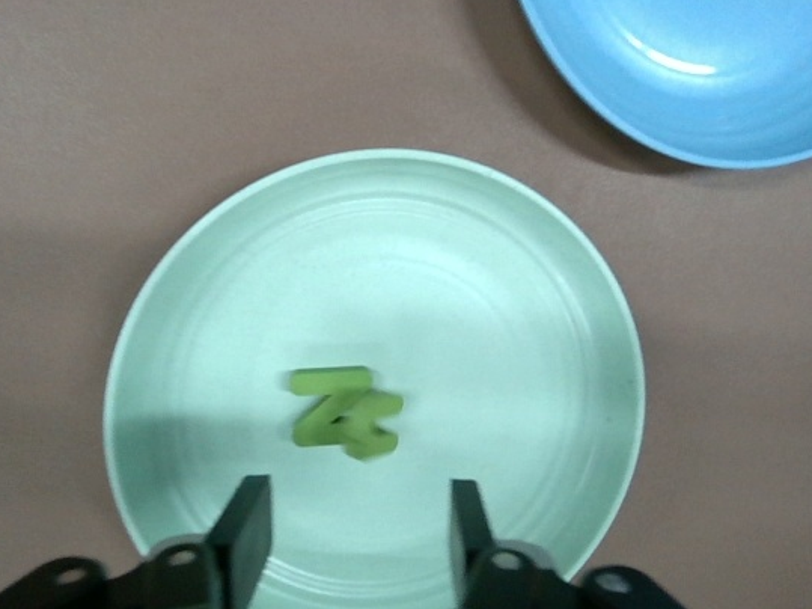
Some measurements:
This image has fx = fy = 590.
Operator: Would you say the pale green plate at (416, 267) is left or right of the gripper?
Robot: Right.
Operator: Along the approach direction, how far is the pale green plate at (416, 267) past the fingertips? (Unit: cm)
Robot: 6.8 centimeters.
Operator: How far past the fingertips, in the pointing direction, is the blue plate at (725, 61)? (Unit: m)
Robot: 0.079 meters.
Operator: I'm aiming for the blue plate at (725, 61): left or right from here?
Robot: Right.
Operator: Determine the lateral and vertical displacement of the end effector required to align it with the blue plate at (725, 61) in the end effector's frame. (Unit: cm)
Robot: 14.1 centimeters right, 15.3 centimeters up.
